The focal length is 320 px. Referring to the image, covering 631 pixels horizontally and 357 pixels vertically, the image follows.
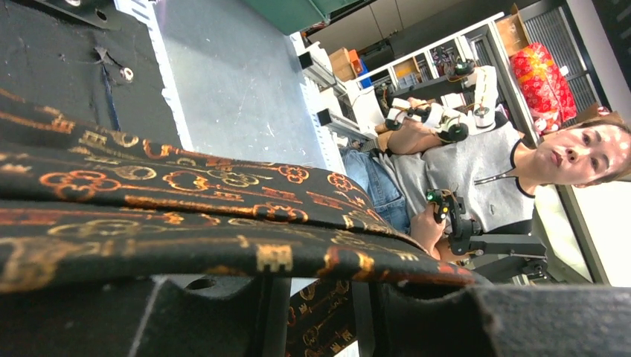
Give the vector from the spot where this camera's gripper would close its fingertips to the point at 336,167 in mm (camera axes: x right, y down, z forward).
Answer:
(33, -42, 508)

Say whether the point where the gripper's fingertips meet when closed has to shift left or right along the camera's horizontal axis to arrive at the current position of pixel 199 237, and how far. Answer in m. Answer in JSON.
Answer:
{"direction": "left", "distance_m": 0.020}

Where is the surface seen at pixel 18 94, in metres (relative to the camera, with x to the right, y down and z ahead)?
(-0.156, -0.044, 0.164)

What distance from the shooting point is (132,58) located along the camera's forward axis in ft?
0.79

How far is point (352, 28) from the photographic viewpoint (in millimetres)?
4598

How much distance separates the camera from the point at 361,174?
98.6cm

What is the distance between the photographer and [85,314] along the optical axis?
31 millimetres

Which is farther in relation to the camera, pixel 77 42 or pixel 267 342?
pixel 77 42

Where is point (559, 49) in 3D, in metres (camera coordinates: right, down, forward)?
(2.639, -1.430, 3.512)

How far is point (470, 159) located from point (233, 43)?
81.1 cm

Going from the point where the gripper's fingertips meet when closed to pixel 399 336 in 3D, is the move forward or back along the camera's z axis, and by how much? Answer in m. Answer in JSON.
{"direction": "back", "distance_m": 0.095}

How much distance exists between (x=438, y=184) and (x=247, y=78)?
778 mm

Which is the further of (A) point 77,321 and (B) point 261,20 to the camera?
(B) point 261,20

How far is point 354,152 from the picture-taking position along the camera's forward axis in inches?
40.70

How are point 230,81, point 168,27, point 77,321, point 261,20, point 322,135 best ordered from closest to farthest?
point 77,321 < point 168,27 < point 230,81 < point 261,20 < point 322,135

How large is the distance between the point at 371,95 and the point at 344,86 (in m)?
0.09

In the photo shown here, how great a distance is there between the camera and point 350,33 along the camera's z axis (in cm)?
464.4

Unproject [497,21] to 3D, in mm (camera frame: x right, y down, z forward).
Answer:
(2021, -1792, 3633)

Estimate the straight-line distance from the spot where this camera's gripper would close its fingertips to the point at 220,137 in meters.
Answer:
0.20

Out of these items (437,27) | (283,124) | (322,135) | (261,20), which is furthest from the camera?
(437,27)

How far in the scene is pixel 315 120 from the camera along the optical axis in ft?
2.07

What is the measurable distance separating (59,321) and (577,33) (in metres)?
4.69

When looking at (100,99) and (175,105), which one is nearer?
(100,99)

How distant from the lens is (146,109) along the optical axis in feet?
0.78

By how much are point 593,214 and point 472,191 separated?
3399mm

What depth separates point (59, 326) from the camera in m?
0.03

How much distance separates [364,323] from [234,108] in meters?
0.31
